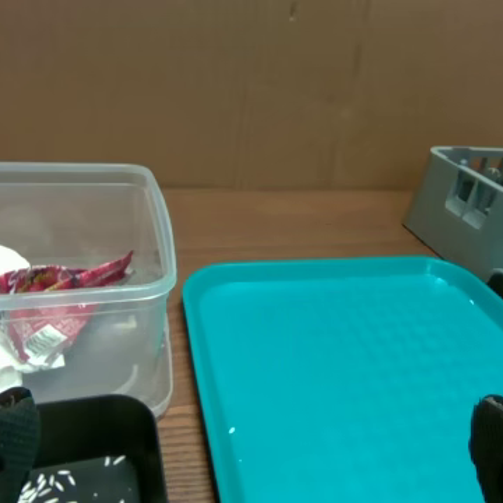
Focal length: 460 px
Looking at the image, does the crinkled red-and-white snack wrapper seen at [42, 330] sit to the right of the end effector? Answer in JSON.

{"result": false}

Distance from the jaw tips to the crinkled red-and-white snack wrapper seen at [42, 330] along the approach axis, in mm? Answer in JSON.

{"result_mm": 121}

